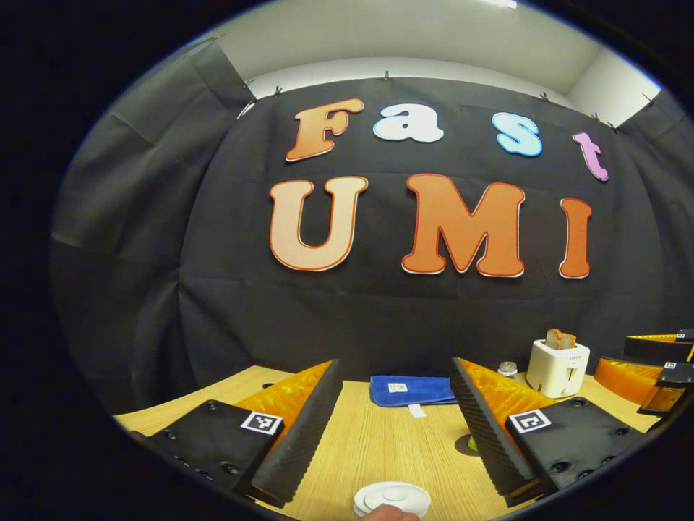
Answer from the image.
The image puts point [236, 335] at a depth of 0.693m.
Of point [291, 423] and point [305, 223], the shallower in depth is point [291, 423].
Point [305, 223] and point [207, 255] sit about 0.365m from each other.
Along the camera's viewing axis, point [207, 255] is 0.688m out.
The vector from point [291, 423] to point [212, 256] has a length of 0.762m.
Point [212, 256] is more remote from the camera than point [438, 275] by 0.095m.
